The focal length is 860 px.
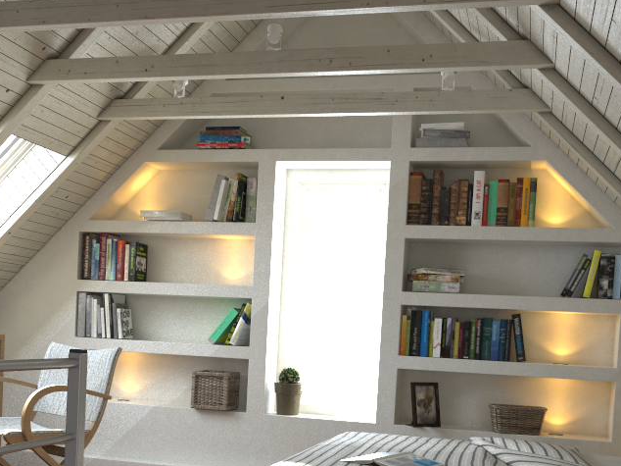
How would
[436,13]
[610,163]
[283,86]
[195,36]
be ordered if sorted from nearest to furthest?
[610,163]
[436,13]
[195,36]
[283,86]

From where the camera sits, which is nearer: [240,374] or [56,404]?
[56,404]

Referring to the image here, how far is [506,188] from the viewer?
432 cm

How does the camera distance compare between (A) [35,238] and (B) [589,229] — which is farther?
(A) [35,238]

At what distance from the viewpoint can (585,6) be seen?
248cm

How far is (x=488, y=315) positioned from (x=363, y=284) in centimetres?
72

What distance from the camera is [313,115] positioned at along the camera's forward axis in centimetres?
405

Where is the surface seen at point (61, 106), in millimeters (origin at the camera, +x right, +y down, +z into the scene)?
(-1132, -564, 4025)

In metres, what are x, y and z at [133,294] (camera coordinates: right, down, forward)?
(-1.01, 0.35, 4.91)

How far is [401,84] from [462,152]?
466 mm

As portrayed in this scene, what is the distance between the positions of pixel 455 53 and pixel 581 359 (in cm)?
182

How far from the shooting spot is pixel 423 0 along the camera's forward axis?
8.87 ft

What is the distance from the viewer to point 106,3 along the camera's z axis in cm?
298

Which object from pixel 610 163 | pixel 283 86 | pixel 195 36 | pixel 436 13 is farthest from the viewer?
pixel 283 86

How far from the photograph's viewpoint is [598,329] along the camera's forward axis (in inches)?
169

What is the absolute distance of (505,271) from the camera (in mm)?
4437

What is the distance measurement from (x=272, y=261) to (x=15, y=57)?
5.38 ft

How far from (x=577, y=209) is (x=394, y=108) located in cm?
115

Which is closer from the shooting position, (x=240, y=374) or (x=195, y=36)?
(x=195, y=36)

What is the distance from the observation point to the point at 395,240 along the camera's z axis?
173 inches

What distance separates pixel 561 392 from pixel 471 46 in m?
1.91

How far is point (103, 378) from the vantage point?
3623 mm

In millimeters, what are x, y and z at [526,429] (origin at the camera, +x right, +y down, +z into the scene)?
(1053, 947, 4123)
